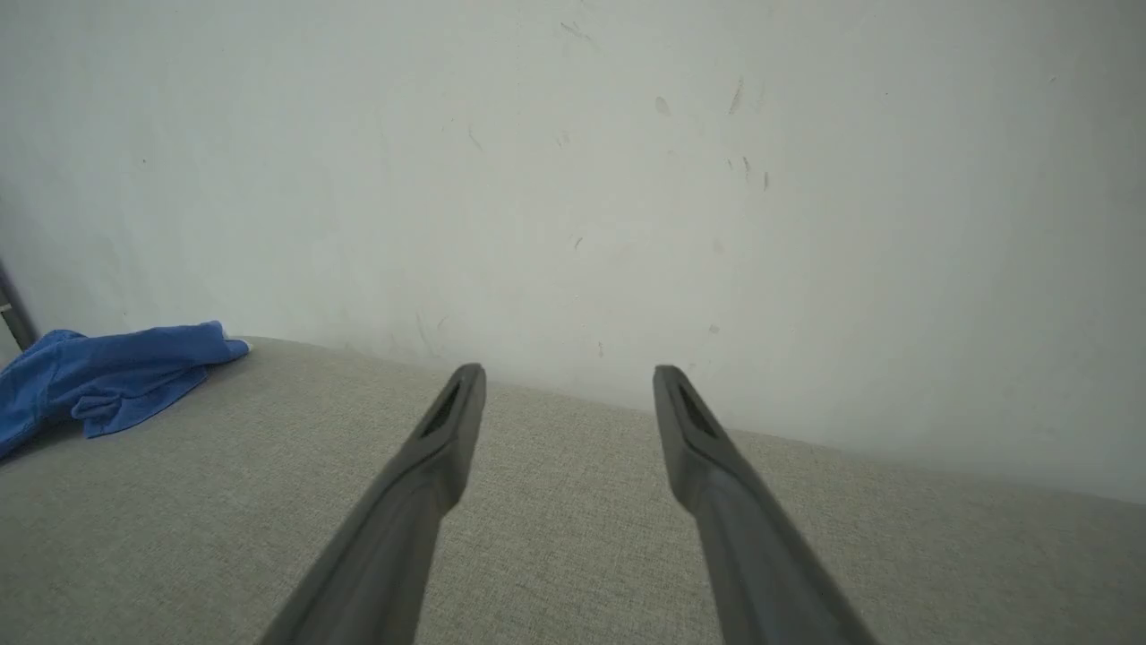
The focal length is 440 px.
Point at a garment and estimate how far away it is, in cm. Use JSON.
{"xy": [98, 375], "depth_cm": 36.3}
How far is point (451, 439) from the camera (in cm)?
8.3
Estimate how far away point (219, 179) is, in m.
0.636
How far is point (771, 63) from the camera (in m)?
0.344
